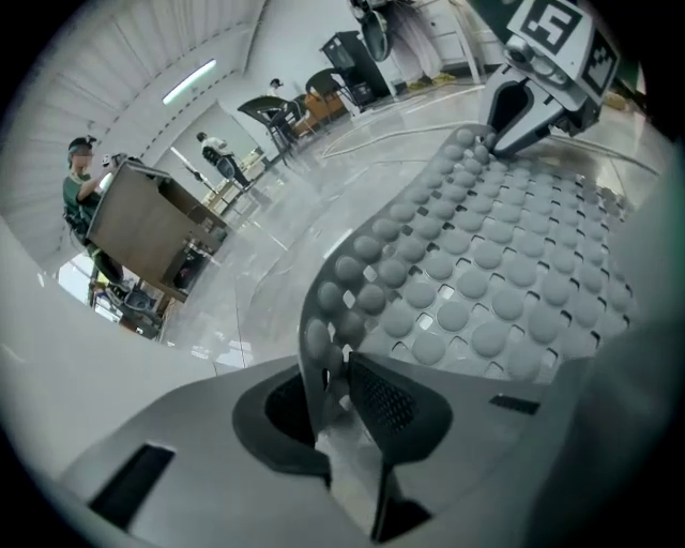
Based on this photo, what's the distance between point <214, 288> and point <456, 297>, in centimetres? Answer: Roughly 61 cm.
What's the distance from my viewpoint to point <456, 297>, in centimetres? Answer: Roughly 10 cm.
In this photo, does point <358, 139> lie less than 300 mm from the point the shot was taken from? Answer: No.
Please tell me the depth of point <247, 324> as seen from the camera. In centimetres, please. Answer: Roughly 23 cm.
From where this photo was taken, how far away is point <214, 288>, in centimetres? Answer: Roughly 46 cm.
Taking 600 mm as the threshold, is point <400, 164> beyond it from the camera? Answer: No.
